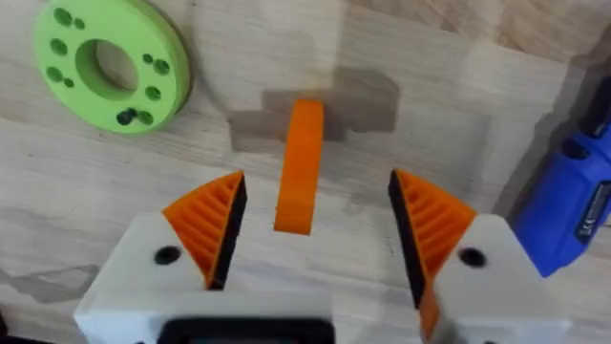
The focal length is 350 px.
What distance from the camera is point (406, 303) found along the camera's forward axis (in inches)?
13.60

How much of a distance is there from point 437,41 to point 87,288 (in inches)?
15.59

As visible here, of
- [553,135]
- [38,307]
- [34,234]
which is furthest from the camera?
[38,307]

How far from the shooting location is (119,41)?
0.202 metres

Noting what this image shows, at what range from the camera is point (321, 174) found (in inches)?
10.57

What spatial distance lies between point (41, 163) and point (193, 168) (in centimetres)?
12.2

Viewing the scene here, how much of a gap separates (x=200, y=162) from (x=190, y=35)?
3.70 inches

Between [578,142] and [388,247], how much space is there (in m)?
0.159

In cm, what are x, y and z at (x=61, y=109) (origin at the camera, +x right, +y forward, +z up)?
(-17.8, 25.0, 4.1)

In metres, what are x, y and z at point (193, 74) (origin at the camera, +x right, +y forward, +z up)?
(-0.077, 0.231, 0.062)

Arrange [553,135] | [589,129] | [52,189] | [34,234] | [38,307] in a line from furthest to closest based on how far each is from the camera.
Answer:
[38,307]
[34,234]
[52,189]
[553,135]
[589,129]

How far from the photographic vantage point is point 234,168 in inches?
10.62

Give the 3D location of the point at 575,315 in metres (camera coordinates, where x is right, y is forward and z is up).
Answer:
(0.261, 0.343, -0.146)

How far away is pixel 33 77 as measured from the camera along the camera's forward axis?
0.238 m

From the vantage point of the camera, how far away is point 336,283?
335 millimetres

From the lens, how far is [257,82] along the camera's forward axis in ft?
0.762

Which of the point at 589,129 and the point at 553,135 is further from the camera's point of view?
the point at 553,135

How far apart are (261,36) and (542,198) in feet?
0.702

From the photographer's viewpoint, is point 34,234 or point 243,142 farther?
point 34,234

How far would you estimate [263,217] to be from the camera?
295 millimetres

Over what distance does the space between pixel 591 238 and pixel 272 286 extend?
25.9 centimetres

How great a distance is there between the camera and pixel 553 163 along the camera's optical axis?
0.755ft

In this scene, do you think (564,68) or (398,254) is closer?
(564,68)
